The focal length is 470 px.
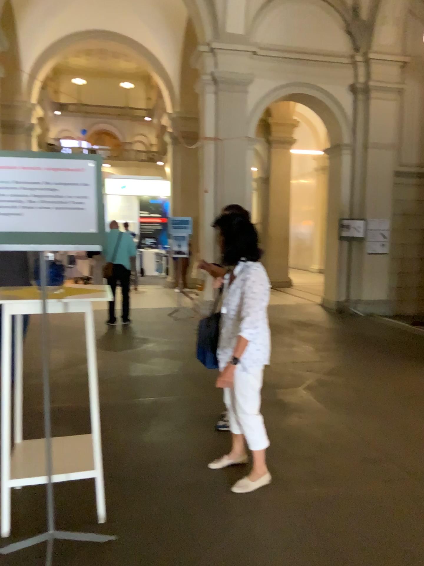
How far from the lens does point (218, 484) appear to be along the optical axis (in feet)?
9.02

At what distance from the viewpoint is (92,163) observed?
1.95 metres

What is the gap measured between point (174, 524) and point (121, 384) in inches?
94.2

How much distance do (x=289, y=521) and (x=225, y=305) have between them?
1193 mm

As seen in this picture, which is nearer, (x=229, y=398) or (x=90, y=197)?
(x=90, y=197)

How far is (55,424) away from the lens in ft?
11.7

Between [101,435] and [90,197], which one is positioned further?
[101,435]

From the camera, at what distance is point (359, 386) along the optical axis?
457 cm

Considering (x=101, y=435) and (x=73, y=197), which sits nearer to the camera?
(x=73, y=197)

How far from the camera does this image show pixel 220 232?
8.58ft

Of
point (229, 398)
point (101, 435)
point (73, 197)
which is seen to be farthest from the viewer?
point (101, 435)

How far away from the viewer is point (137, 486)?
2742mm

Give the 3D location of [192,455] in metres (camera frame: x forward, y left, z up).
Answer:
(3.11, 0.14, -1.16)

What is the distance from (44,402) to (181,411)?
201 centimetres

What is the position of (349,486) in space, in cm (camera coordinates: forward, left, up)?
(277, -81, -121)

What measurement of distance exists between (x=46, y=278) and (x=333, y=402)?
280cm

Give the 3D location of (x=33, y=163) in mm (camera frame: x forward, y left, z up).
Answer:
(1910, 734, 480)

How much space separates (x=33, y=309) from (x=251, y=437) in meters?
1.47

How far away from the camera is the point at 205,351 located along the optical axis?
9.43 ft

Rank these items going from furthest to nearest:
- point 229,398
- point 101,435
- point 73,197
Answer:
point 101,435 > point 229,398 > point 73,197

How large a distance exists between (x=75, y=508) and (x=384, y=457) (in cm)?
200

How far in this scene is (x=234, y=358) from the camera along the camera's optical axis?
2.64 meters

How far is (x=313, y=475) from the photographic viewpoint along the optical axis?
2.89 m
